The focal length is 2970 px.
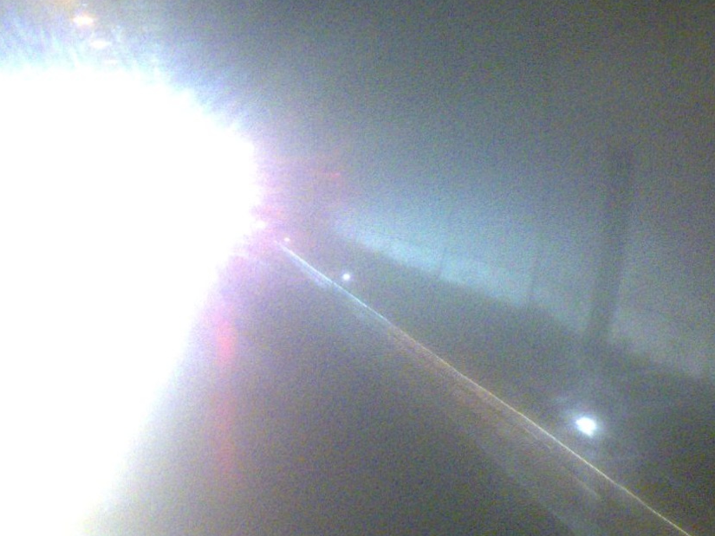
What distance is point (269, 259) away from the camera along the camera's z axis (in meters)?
39.4

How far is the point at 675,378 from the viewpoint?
66.7 ft

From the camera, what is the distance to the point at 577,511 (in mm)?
13912

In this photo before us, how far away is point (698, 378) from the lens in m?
19.8

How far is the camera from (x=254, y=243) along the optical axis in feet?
129

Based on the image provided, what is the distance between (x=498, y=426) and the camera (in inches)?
720

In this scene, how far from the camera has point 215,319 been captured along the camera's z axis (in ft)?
130
